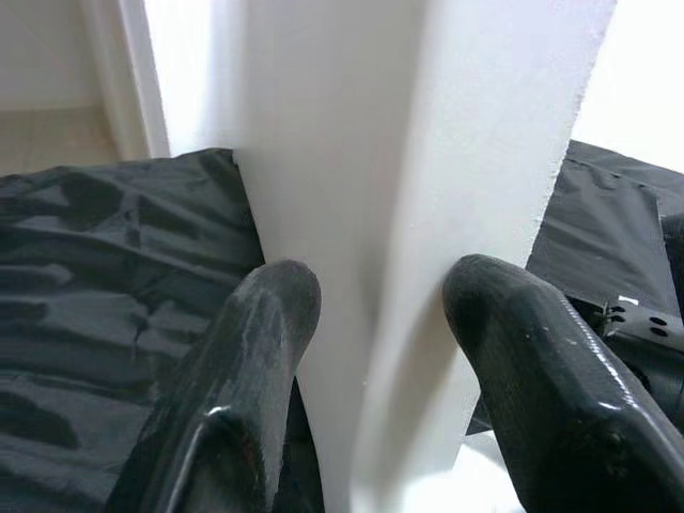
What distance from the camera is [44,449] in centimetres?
20.8

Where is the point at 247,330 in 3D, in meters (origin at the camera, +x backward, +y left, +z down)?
(-0.067, 0.015, 0.012)

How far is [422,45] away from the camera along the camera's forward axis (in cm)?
8.0

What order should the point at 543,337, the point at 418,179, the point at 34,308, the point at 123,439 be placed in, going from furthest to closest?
1. the point at 34,308
2. the point at 123,439
3. the point at 418,179
4. the point at 543,337

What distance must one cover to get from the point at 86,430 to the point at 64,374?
45mm

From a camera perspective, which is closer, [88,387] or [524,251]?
[524,251]

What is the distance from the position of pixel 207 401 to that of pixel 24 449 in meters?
0.216

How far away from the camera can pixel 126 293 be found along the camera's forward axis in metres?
0.304

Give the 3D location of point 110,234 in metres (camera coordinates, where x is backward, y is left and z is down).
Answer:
(-0.371, 0.202, -0.017)

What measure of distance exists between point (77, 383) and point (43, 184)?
29.2 cm

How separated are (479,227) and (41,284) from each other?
0.325 m

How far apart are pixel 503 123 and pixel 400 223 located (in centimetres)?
2.9

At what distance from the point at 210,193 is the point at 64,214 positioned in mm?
133

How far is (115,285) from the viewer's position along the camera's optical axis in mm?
311

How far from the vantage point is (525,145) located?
0.091 metres

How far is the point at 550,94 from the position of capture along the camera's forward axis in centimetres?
8.6

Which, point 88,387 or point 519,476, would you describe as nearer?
point 519,476

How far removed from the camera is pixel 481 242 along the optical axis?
99mm

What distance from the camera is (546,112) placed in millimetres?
88

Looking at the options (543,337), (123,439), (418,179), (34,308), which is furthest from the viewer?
(34,308)

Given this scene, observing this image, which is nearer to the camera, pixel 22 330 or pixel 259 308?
pixel 259 308

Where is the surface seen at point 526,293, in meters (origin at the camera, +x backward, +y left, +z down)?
(-0.071, -0.030, 0.006)

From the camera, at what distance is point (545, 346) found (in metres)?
0.063
